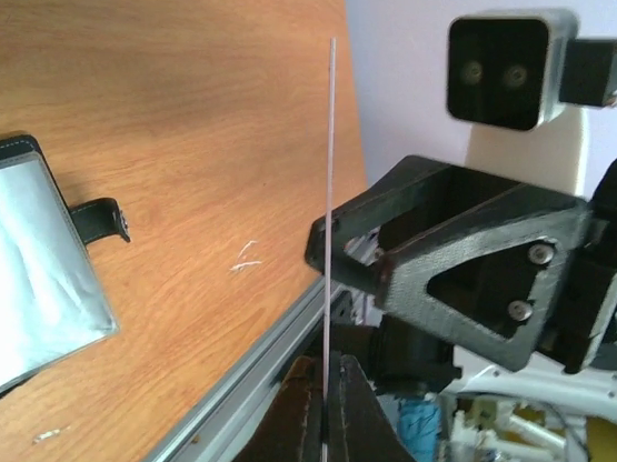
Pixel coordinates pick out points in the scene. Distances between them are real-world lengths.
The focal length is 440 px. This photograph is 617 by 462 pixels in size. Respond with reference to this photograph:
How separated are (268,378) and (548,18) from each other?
1.186ft

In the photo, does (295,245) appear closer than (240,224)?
No

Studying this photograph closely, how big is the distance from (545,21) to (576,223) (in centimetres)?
6.9

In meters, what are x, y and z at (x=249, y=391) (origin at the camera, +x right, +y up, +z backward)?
(-0.051, -0.140, -0.383)

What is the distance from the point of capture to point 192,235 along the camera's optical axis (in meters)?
0.321

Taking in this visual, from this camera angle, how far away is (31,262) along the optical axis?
195mm

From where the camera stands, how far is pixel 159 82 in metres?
0.292

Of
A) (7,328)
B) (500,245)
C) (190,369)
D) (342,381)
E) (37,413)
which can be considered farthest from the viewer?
(190,369)

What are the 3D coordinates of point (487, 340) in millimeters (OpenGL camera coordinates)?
(60, -36, -143)

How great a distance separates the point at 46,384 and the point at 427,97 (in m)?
0.614

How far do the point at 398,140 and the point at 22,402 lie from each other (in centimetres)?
60.9

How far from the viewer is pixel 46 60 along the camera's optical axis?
22.1 cm

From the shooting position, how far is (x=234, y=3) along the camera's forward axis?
0.373 metres

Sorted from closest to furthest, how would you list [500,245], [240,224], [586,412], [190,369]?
[500,245] → [190,369] → [240,224] → [586,412]

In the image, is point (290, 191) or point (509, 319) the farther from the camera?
point (290, 191)

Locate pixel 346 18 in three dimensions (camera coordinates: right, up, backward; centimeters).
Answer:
(5.6, 31.7, -63.9)

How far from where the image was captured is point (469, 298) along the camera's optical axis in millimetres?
163

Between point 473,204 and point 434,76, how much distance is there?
54.4 cm

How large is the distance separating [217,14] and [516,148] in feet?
0.901

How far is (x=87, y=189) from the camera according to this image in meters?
0.242

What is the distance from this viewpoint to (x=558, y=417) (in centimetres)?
69.8

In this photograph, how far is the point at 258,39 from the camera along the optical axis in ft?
1.340

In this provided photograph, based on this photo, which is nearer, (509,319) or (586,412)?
(509,319)
